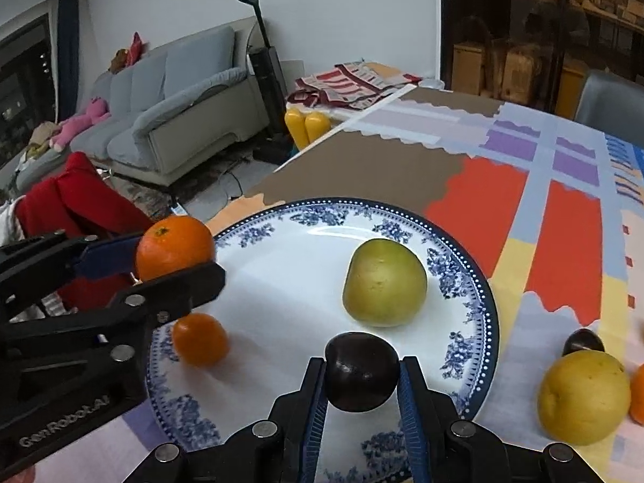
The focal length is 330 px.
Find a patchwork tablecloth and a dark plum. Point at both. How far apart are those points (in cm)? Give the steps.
Patchwork tablecloth: at (567, 242), depth ≈ 23.4 cm
Dark plum: at (361, 371), depth ≈ 10.9 cm
Gap in the image plane ≈ 18.0 cm
Depth gap = 23.4 - 10.9 = 12.5 cm
Straight-line distance = √(gap in the image plane² + depth gap²) = √(18.0² + 12.5²) = 21.9 cm
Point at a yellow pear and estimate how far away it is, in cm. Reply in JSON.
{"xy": [584, 397], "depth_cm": 11.3}
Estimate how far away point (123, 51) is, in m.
1.984
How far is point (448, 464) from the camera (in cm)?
7.0
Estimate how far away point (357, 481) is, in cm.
12.4
